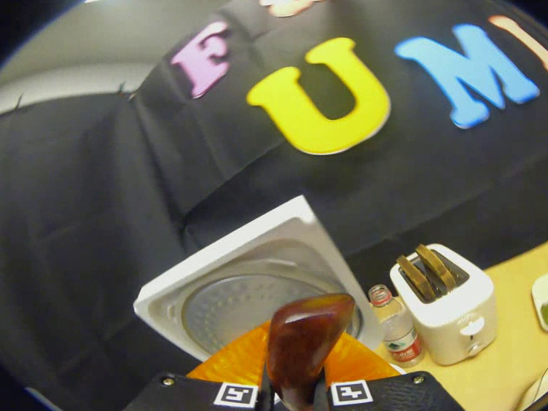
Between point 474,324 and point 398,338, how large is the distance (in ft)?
0.397

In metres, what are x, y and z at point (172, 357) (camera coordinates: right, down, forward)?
(-0.494, 0.776, 0.792)

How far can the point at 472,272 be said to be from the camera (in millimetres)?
235

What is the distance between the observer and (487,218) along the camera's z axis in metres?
0.392

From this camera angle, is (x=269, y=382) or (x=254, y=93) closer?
(x=269, y=382)

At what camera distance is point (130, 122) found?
0.797m

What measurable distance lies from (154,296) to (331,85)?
594mm

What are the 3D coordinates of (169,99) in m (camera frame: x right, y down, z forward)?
(-0.404, -0.465, 0.750)

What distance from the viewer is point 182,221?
0.802 meters

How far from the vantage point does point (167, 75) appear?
2.396ft

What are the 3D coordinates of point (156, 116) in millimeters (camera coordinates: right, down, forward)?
(-473, -411, 792)

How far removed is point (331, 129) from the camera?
1.736 feet

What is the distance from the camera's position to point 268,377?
7.3cm

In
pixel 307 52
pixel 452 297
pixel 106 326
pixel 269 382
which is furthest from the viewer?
pixel 106 326

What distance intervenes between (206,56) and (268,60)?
272 mm

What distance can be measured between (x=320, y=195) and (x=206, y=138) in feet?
1.398

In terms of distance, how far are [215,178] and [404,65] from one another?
659 millimetres

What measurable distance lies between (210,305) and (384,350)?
377 millimetres

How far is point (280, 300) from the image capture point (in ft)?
0.639

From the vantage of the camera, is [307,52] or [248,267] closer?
[248,267]

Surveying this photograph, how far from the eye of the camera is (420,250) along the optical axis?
0.322 meters

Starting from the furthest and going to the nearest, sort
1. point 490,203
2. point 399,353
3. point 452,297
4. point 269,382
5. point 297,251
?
point 490,203 > point 399,353 > point 452,297 > point 297,251 > point 269,382

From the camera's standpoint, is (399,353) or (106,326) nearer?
(399,353)
